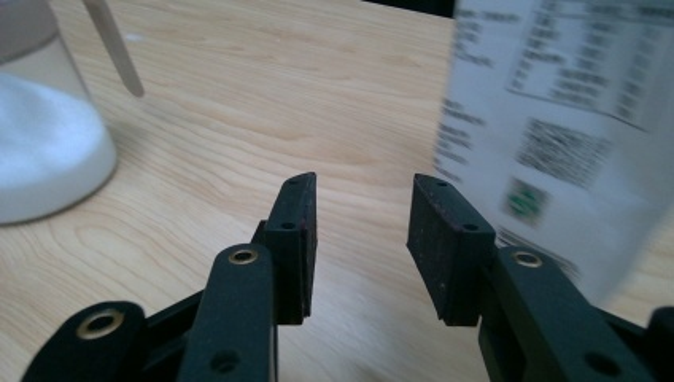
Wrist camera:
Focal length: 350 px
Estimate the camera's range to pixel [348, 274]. Approximately 6.2 in.
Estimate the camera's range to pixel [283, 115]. Approximately 10.0 in.
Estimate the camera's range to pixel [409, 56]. Approximately 13.7 in.
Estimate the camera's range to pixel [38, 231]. Approximately 6.5 in.
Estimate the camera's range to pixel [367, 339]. Approximately 5.3 in.
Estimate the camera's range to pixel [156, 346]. Approximately 2.5 in.
